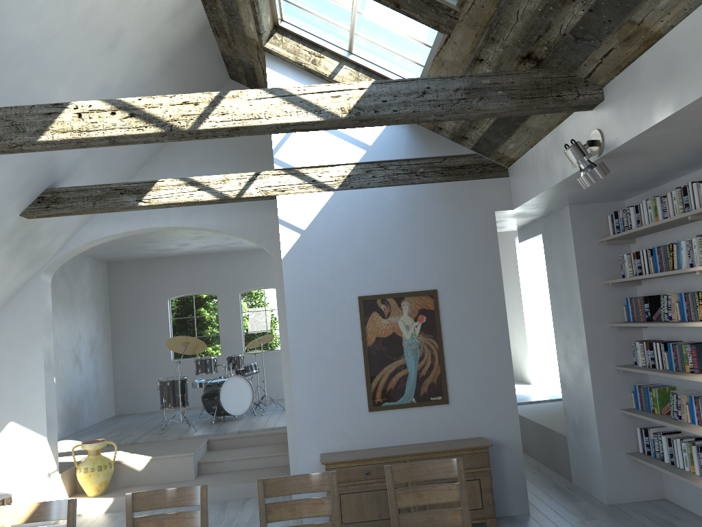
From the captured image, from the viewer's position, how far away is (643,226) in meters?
4.94

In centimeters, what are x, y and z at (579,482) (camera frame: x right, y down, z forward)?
(229, 219, 610)

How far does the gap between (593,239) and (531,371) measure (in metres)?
5.17

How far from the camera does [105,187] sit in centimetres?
561

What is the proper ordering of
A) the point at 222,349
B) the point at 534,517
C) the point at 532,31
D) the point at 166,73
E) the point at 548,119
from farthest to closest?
the point at 222,349 → the point at 166,73 → the point at 534,517 → the point at 548,119 → the point at 532,31

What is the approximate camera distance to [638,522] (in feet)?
16.5

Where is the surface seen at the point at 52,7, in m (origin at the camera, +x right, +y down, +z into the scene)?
(-1.96, -1.68, 4.00)

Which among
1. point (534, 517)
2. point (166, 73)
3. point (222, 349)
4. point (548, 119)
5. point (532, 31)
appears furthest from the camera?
point (222, 349)

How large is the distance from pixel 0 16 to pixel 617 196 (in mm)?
5005

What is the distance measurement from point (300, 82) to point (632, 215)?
326cm

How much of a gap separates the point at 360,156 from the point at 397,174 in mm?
385

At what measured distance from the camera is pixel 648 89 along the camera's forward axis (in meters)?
3.34

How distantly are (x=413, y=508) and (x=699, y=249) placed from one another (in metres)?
3.03

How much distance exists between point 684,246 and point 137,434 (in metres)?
7.59

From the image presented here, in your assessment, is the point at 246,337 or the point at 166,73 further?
the point at 246,337

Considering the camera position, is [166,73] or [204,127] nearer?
[204,127]

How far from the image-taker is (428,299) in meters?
5.63

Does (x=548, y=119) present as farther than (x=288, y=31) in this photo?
No

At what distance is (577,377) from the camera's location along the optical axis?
5.93m

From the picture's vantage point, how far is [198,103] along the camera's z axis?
3717 mm

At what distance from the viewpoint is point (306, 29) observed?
5.66m

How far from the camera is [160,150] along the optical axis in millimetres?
6940

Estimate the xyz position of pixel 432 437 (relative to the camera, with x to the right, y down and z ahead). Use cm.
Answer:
(74, 157, 551)
